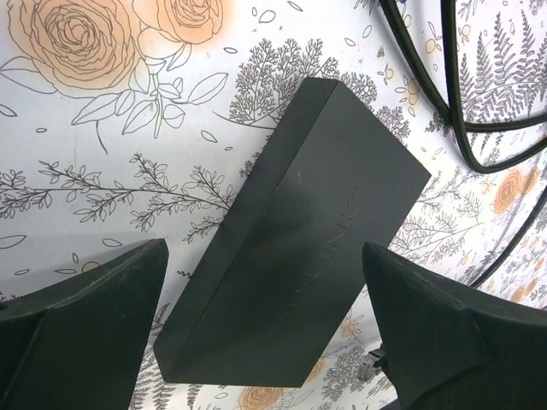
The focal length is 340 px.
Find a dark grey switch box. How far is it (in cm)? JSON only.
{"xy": [333, 185], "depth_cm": 16.3}
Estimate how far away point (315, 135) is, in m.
0.147
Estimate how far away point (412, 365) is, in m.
0.099
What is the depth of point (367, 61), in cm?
17.8
